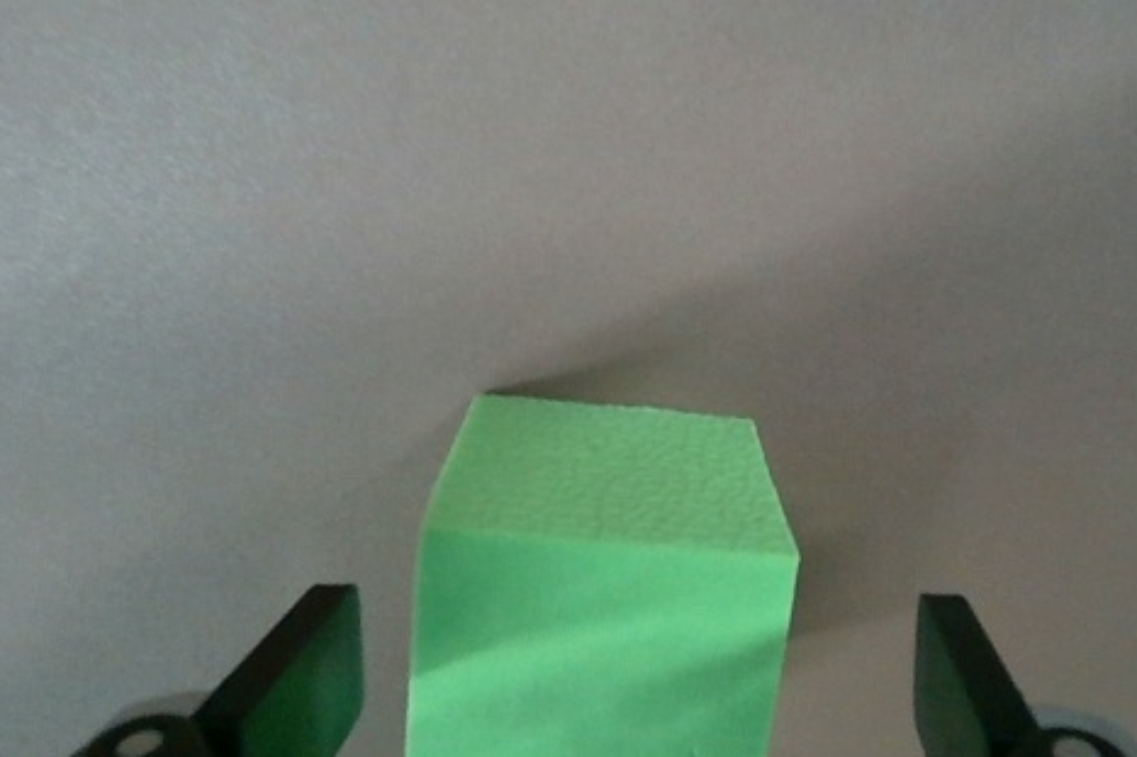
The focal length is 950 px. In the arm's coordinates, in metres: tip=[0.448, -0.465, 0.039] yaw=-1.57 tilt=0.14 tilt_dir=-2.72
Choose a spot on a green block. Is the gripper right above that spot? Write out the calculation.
Green block: pixel (607, 565)
Where the gripper would land: (639, 639)
Error right in the picture ≈ -0.004 m
Error up in the picture ≈ 0.025 m
Picture right, in the arm's axes = (cos(yaw), sin(yaw)) = (cos(-1.57), sin(-1.57)) = (0.001, -1.000)
Picture up, in the arm's axes = (-sin(yaw), cos(yaw)) = (1.000, 0.001)
Move = error right × picture right + error up × picture up = -0.004 × (0.001, -1.000) + 0.025 × (1.000, 0.001) = (0.025, 0.004) m
New position = tip + move = (0.448, -0.465) + (0.025, 0.004) = (0.473, -0.461) m
Distance to move = √(0.025² + 0.004²) = 0.025 m
Lined up (within 0.02 m)? 0.025 ≥ 0.02, so no
